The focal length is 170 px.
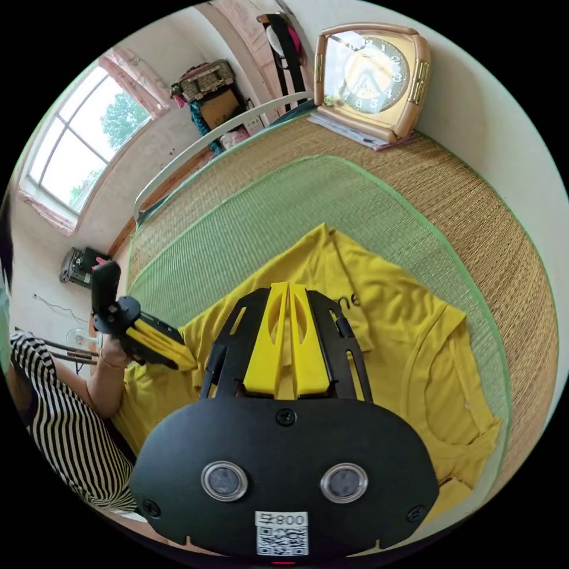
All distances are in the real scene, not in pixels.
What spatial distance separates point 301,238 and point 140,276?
482mm

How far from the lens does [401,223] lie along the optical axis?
214 millimetres

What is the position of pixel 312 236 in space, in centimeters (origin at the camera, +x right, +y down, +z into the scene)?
(3.5, -7.5, 23.3)

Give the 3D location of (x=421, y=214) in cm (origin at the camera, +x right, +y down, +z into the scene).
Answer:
(21.8, -12.0, 20.5)

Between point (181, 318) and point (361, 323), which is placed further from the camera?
point (181, 318)

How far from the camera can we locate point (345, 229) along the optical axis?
24.2cm

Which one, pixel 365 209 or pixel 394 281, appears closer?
pixel 394 281

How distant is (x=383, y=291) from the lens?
18.6 cm

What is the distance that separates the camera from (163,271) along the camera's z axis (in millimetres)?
349

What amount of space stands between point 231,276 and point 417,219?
325mm

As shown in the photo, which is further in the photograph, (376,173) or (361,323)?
(376,173)

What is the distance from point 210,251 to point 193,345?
0.186m

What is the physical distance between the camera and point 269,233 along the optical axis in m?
0.283

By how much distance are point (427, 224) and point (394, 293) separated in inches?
5.61

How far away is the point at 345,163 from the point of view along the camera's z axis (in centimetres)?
28.4

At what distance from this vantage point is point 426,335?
157 mm

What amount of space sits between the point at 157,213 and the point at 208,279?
48.1cm

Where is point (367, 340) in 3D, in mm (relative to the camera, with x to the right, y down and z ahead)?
(92, 60, 176)

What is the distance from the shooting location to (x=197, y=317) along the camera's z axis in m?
0.241

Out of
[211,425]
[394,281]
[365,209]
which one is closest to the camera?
[211,425]

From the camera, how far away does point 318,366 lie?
0.067 m

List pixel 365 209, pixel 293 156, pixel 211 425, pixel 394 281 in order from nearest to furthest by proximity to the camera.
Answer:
pixel 211 425, pixel 394 281, pixel 365 209, pixel 293 156

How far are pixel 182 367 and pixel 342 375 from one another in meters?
0.252
